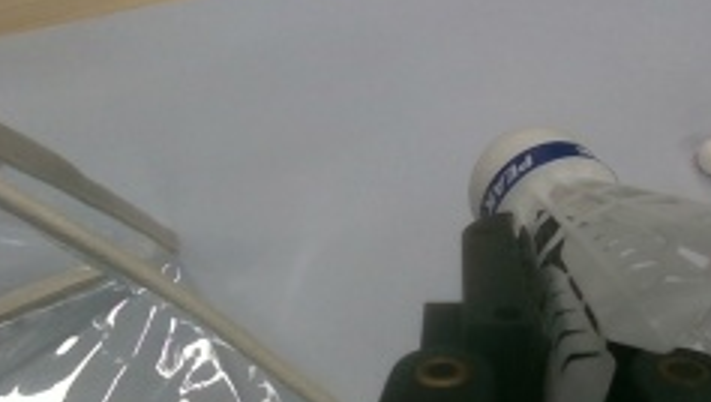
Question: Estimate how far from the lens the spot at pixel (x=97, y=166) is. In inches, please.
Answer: 14.1 in.

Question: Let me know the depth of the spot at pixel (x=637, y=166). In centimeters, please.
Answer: 40.8 cm.

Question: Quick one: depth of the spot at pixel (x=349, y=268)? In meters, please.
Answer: 0.355 m.

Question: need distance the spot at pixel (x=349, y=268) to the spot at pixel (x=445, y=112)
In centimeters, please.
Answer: 11.8 cm.

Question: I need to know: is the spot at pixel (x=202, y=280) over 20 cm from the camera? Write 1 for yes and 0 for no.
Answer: 1

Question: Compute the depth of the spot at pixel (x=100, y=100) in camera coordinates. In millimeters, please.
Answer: 371 mm.

